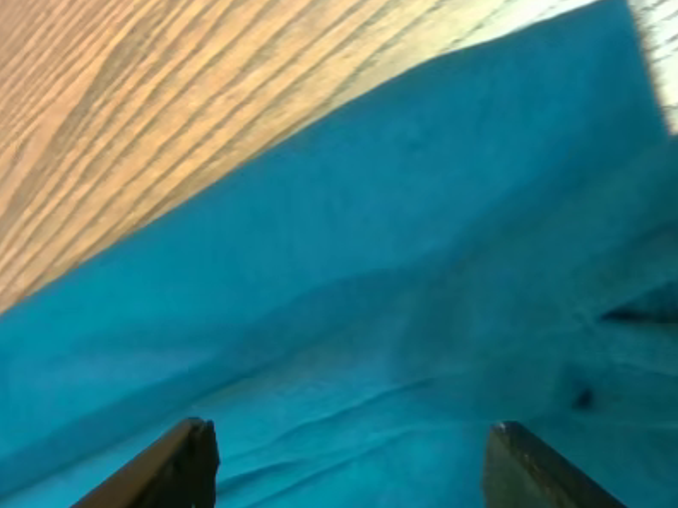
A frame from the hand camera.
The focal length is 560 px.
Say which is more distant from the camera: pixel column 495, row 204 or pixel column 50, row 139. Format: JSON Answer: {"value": "pixel column 50, row 139"}
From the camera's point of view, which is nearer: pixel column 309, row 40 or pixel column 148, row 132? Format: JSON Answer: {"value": "pixel column 309, row 40"}
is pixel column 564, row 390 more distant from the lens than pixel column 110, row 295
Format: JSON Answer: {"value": false}
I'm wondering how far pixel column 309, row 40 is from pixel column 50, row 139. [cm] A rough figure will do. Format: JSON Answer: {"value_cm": 15}
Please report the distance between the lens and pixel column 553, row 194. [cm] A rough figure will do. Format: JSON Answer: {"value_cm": 16}
